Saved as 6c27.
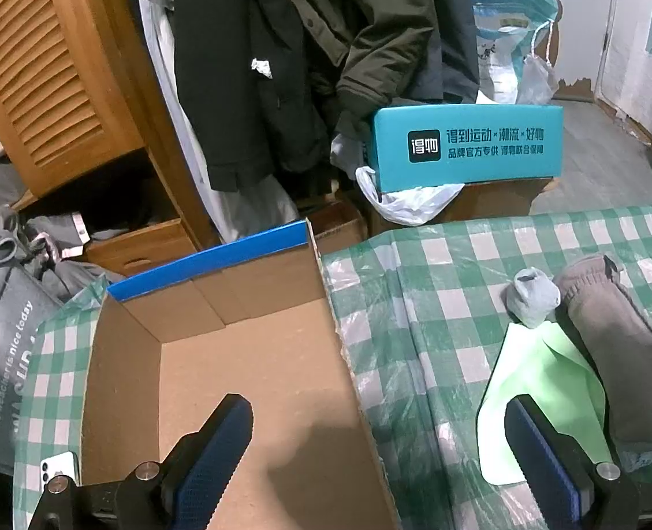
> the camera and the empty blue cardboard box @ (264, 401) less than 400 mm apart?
Yes
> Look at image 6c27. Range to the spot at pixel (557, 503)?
55 mm
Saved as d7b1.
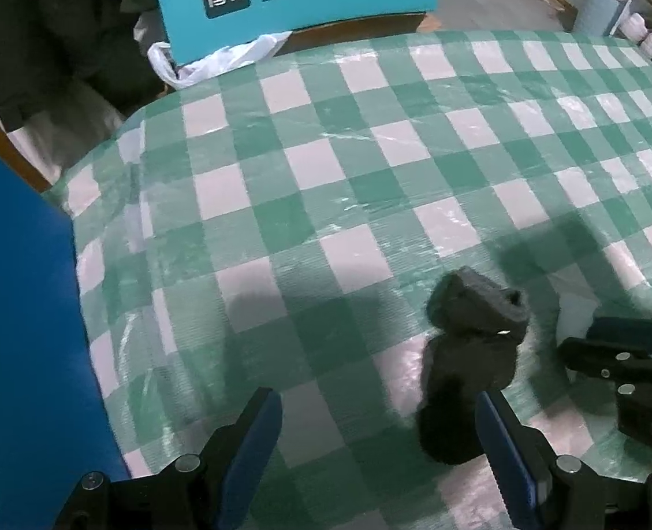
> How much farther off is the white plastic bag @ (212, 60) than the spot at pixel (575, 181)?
136 mm
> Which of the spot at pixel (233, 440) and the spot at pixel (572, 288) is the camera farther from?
The spot at pixel (572, 288)
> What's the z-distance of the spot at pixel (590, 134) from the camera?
227 mm
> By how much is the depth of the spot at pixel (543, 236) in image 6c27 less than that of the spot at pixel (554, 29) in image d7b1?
530 mm
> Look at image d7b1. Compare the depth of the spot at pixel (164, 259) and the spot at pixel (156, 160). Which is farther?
The spot at pixel (156, 160)
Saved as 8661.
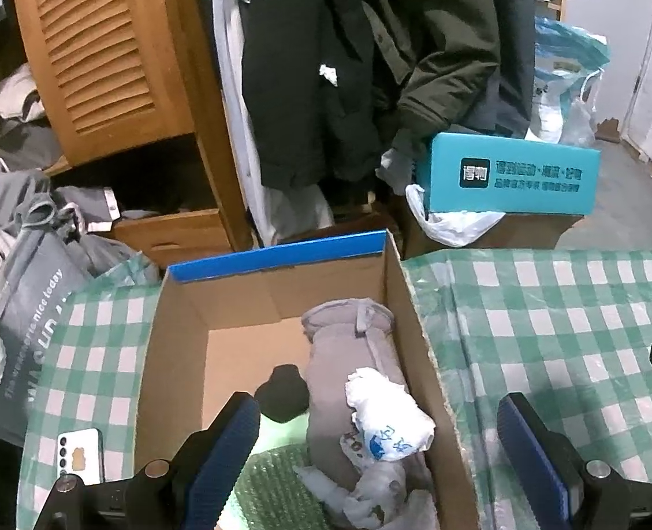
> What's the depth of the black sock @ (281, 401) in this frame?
301 mm
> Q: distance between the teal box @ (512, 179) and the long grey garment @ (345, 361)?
437 mm
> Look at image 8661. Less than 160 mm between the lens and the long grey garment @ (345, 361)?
No
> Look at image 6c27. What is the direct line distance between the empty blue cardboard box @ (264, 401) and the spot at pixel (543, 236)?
373 mm
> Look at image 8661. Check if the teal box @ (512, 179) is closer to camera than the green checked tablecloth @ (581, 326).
No
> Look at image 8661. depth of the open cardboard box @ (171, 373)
297 mm
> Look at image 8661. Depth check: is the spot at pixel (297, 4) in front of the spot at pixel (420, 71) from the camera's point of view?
Yes
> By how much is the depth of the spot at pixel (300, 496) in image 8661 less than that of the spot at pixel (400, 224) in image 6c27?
322 mm
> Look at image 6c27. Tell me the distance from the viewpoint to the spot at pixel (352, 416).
294 mm
